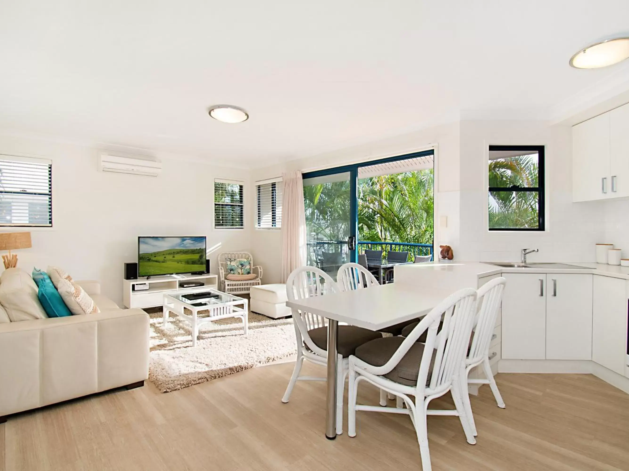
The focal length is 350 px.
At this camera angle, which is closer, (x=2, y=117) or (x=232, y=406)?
(x=232, y=406)

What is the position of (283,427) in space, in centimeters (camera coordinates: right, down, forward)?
(-19, 118, 218)

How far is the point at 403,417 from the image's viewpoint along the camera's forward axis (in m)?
2.30

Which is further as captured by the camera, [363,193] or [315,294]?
[363,193]

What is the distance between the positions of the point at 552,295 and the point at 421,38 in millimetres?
2355

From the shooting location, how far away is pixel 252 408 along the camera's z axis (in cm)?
242

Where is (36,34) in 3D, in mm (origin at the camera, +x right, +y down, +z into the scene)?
(-1760, -1278, 2247)

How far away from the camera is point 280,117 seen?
3.86 m

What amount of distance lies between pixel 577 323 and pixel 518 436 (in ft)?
4.76

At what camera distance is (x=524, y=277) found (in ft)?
9.92

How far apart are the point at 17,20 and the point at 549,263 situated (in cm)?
456

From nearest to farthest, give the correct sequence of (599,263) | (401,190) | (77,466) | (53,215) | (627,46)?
(77,466) < (627,46) < (599,263) < (53,215) < (401,190)

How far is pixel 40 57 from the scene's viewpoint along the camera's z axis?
2.54 m

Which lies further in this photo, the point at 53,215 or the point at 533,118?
the point at 53,215

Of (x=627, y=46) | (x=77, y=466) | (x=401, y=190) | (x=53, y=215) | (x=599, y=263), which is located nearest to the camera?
(x=77, y=466)

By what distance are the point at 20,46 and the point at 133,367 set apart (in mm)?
2364

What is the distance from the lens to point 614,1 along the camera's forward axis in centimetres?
187

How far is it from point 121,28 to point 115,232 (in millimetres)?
3712

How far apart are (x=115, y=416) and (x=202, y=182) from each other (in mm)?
4401

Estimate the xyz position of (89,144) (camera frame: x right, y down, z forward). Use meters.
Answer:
(-3.14, -1.28, 4.95)

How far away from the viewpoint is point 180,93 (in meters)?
3.17

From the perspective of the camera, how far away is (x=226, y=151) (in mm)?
5544

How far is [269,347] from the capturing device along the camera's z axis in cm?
359
